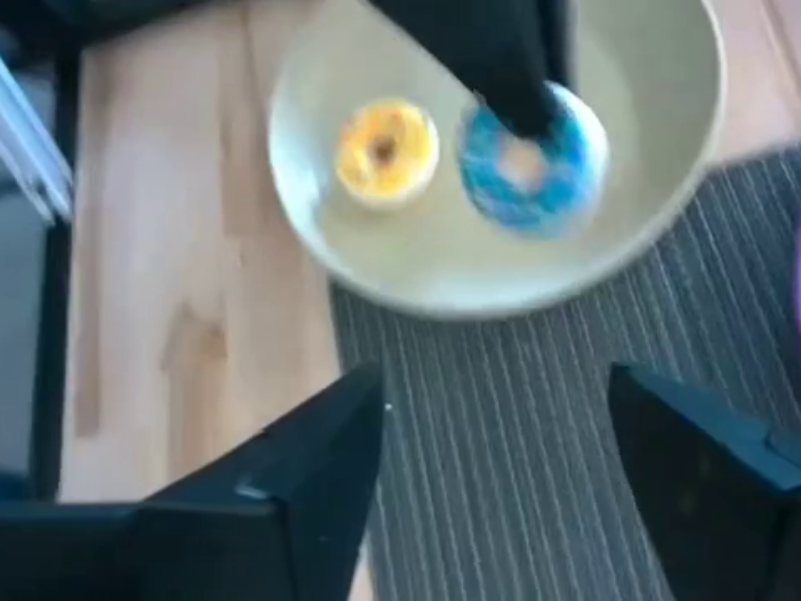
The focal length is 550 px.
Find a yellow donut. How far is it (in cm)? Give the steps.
Pixel: (387, 144)
Endpoints: (338, 151), (437, 151)
Apparent span = 437 - 338 = 99 px
Actual span ~ 4.7 cm
Distance = focal length * actual span / apparent span = 550 * 4.7 / 99 = 26.1 cm
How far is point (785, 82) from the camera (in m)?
0.227
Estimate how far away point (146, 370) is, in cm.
26.9
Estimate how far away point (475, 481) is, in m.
0.218
